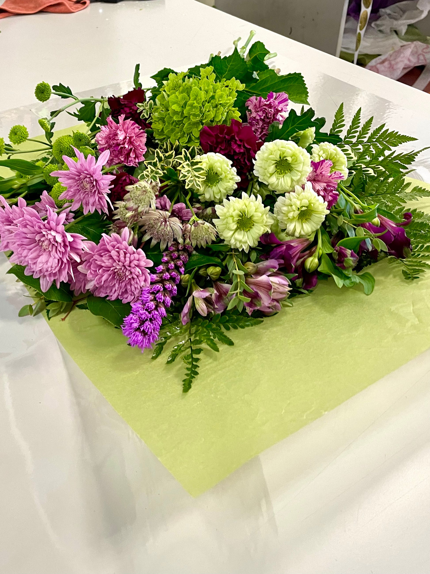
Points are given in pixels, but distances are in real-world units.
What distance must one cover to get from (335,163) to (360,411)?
0.32 m

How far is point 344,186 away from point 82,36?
4.06 feet

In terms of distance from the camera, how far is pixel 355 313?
1.89 feet

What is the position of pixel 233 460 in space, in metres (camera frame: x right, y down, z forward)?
(0.02, 0.16, 0.44)

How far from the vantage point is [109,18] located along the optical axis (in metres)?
1.63

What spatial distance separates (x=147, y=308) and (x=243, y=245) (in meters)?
0.13

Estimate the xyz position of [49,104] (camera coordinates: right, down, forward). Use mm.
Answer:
(-383, -423, 1091)

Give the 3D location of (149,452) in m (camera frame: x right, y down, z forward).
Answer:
(-0.07, 0.16, 0.47)

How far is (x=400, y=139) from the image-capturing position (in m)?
0.65

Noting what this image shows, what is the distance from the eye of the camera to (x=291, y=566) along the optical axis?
0.40m

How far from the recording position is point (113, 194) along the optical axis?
1.86 feet

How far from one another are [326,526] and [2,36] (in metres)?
1.67

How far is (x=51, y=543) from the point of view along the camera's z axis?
406 millimetres

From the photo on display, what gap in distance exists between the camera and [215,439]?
0.45 metres

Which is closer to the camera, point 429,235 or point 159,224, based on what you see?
point 159,224

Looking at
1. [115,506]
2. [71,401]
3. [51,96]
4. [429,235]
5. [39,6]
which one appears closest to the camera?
[115,506]

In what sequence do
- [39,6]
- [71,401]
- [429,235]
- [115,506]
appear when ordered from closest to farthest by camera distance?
1. [115,506]
2. [71,401]
3. [429,235]
4. [39,6]

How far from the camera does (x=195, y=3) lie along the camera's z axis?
5.71 ft

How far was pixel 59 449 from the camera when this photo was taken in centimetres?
47

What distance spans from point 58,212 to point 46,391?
0.70 ft

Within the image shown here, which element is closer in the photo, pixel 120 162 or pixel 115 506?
pixel 115 506

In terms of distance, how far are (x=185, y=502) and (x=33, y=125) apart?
2.89ft
